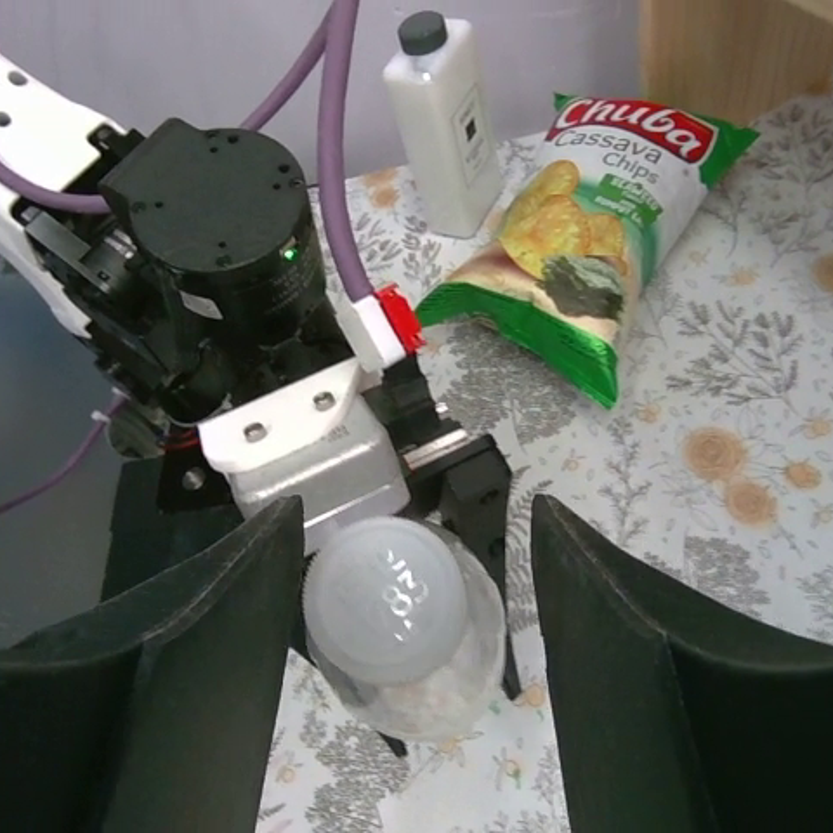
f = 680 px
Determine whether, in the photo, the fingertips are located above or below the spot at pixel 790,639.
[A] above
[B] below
A
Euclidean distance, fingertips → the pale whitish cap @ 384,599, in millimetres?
25 millimetres.
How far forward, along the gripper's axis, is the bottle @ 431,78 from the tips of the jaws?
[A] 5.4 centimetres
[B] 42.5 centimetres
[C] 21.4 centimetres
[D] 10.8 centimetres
B
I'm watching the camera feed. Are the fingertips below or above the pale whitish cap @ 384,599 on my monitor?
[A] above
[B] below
A
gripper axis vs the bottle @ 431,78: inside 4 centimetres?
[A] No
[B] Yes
A
